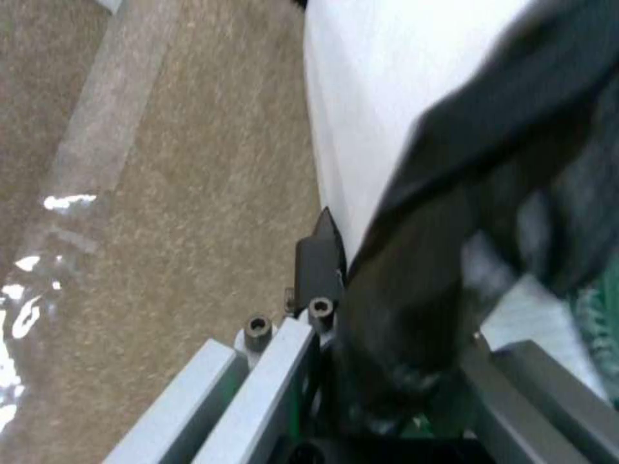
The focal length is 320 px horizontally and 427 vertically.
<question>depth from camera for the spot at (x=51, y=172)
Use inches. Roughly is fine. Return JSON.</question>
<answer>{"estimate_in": 10}</answer>
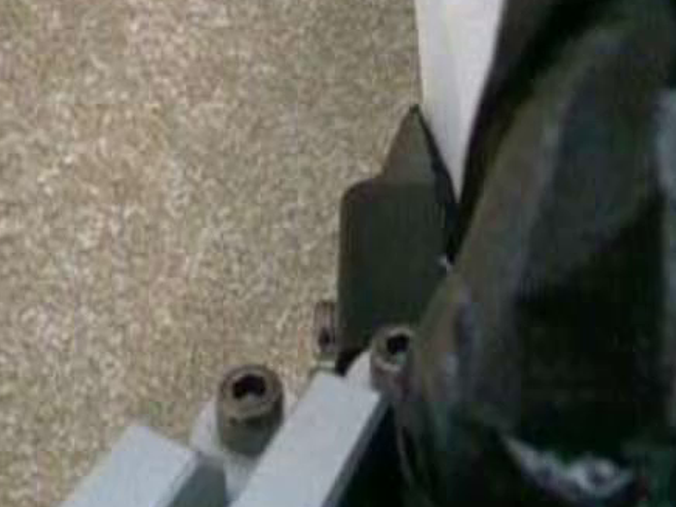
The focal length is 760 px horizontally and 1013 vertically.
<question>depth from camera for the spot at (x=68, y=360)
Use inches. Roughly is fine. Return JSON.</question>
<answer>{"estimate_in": 11}</answer>
